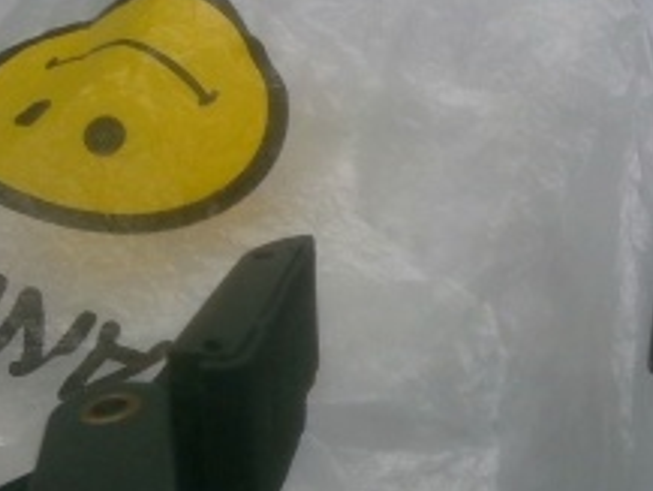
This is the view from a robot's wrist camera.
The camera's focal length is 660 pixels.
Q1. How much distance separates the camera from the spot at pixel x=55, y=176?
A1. around 21.2 cm

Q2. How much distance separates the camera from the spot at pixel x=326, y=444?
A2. around 17.5 cm

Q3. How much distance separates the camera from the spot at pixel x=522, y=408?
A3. around 16.9 cm

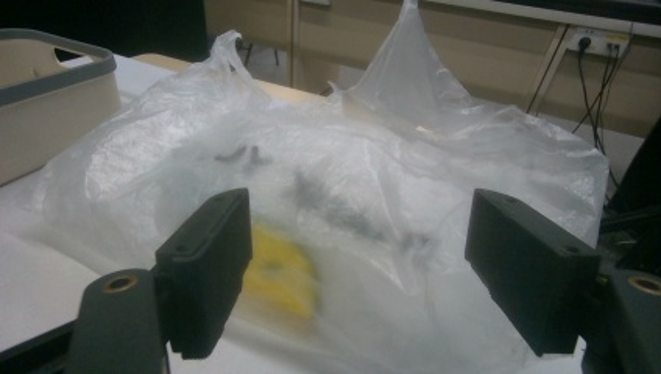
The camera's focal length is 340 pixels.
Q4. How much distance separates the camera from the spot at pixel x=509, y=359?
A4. around 21.8 cm

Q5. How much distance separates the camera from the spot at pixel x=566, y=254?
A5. around 6.5 cm

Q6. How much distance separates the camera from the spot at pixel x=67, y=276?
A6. around 25.3 cm

